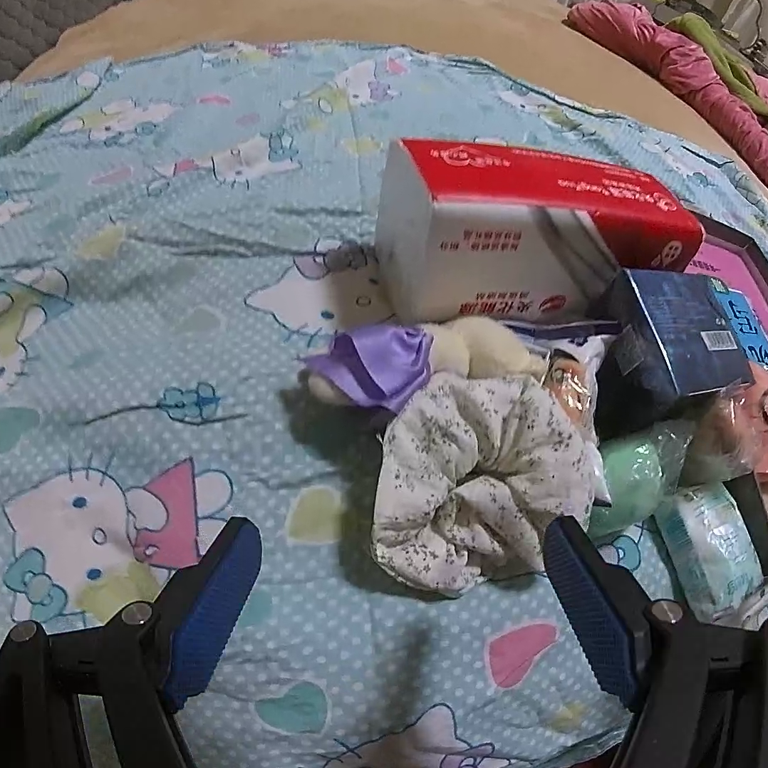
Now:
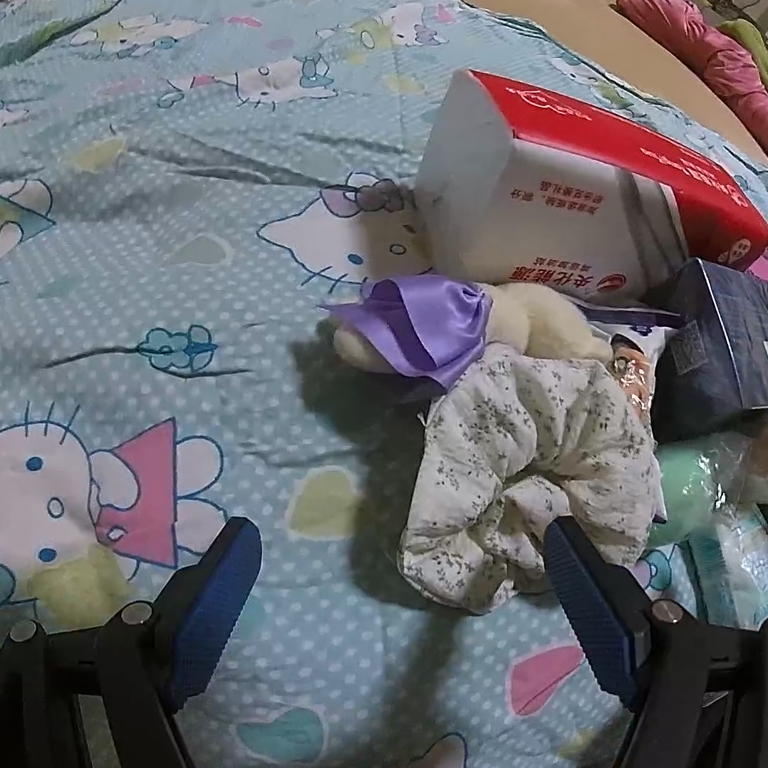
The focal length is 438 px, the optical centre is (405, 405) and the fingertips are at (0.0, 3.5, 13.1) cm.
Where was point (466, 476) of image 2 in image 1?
[420, 479]
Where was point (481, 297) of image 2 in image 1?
[422, 336]
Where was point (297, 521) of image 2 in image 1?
[294, 530]
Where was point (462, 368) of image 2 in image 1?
[409, 395]
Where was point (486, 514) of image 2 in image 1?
[442, 509]
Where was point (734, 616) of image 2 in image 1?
[707, 589]
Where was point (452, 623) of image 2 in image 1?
[429, 605]
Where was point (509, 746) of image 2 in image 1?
[497, 717]
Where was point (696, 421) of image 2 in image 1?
[644, 414]
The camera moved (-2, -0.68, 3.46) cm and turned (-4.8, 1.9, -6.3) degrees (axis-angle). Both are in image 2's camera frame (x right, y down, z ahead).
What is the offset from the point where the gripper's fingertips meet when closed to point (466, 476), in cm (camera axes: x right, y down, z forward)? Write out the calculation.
Match in image 1: (420, 479)
Lens distortion: small
With the camera's turn undone = (420, 479) rotated by (4.8, -1.9, 6.3) degrees = (399, 442)
Shift in x = 399 - 466 = -67 px
Pixels from centre = 399 - 405 = -6 px
Depth = (focal length * move right - pixels from centre * move ahead) / shift = (438 * (-2) - (-6) * 3.46) / (-67) = (-876 - (-20.76)) / (-67) = -855.24 / (-67) = 12.8 cm
Right of the camera = (x - centre x) * depth / focal length = (466 - 405) * 12.8 / 438 = 1.8 cm
Down from the camera = (y - centre y) * depth / focal length = (476 - 405) * 12.8 / 438 = 2.1 cm
From the fingertips = (right, down, depth) - fingertips = (1.8, 2.1, 12.8) - (0.0, 3.5, 13.1) = (1.8, -1.4, -0.3) cm
Is that point where the fingertips would close? maybe
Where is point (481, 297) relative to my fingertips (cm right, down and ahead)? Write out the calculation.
Match in image 1: (422, 336)
Lens distortion: small
With the camera's turn undone = (422, 336) rotated by (4.8, -1.9, 6.3) degrees = (417, 299)
Shift in x = 417 - 481 = -64 px
Pixels from centre = 417 - 405 = 12 px
Depth = (focal length * move right - pixels from centre * move ahead) / shift = (438 * (-2) - 12 * 3.46) / (-64) = (-876 - 41.52) / (-64) = -917.52 / (-64) = 14.3 cm
Right of the camera ≈ 2.5 cm
Down from the camera ≈ -3.7 cm
From the fingertips = (right, down, depth) - fingertips = (2.5, -3.7, 14.3) - (0.0, 3.5, 13.1) = (2.5, -7.2, 1.2) cm
Is that point where the fingertips would close? no
